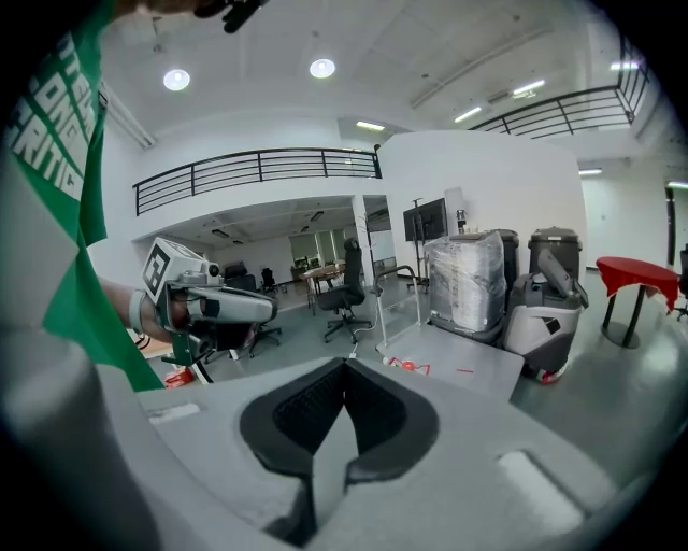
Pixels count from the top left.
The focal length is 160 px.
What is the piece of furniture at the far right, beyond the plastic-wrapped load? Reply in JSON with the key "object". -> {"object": "round table with a red cover"}
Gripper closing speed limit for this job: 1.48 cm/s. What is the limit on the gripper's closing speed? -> The gripper's closing speed limit is 1.48 cm/s.
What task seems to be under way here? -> Someone seems to be using hand-held gripper devices in an open indoor space, but the exact task isn't clear.
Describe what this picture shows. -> A fisheye view over a black-jawed gripper shows a large white room with office chairs, a plastic-wrapped load, a table with a red cover and a railed upper level, while someone in green stands at the left with another device at their arm.
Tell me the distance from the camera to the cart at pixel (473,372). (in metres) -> 0.86m.
